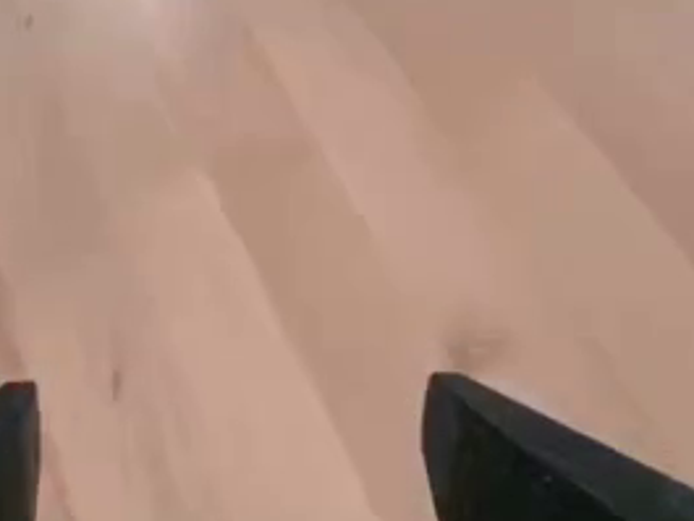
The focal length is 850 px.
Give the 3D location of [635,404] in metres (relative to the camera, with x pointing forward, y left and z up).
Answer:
(0.302, -0.090, -0.047)

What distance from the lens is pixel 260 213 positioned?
33.8cm

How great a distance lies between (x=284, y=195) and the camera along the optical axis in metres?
0.342

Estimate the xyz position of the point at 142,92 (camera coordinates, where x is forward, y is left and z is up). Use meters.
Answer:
(0.369, 0.090, 0.074)

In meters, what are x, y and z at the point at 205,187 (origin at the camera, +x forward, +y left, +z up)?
(0.345, 0.057, 0.030)

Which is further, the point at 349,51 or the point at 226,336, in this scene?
the point at 349,51

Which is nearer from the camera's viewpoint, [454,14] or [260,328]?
[260,328]

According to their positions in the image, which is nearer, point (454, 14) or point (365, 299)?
point (365, 299)

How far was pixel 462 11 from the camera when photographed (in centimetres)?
38.8

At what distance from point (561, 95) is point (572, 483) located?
0.993 feet

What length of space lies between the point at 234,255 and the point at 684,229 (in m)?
0.159

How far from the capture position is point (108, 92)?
1.212 feet

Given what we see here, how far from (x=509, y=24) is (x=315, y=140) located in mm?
97

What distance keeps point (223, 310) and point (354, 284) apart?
0.049m

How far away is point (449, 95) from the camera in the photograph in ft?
1.197

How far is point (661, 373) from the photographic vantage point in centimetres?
30.8

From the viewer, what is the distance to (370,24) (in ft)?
1.264

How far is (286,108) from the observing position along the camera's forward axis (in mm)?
363

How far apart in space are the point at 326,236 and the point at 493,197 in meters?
0.064

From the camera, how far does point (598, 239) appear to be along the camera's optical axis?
1.091 ft

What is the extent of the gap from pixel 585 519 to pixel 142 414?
0.784ft
